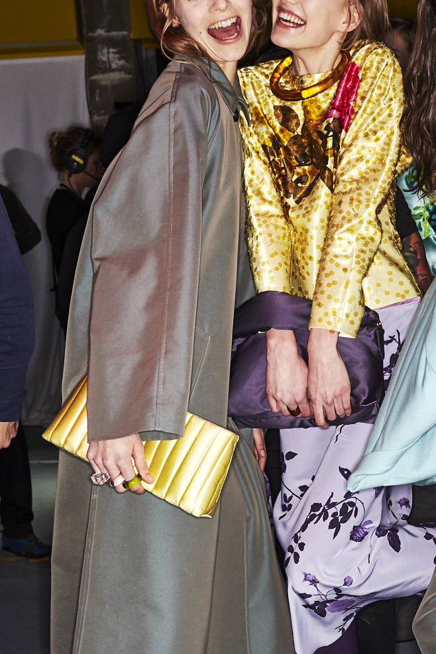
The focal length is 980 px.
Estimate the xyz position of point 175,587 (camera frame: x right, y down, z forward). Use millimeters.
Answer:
(-71, 434, 1609)

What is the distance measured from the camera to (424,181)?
6.01ft

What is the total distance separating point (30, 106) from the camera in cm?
769

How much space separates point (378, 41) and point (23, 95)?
20.1 feet

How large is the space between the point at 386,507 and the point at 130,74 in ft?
20.3

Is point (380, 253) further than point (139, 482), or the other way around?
point (380, 253)

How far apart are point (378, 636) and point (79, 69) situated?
607 cm

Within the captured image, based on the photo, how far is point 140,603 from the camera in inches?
63.1

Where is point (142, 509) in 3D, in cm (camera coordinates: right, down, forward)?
(-13, 30, 162)

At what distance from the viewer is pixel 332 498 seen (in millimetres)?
1929

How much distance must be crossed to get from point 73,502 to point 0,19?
6154 millimetres

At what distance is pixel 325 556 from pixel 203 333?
56 cm

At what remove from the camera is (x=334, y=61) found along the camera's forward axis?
75.6 inches

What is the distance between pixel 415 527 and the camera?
6.67 feet

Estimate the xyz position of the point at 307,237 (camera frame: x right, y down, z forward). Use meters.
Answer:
(0.17, -0.17, 1.87)

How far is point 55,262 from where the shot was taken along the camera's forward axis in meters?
4.87

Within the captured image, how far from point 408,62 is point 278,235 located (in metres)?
0.40

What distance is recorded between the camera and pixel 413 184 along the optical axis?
1.92m

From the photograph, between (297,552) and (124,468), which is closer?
(124,468)

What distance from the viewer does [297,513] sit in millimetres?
1991
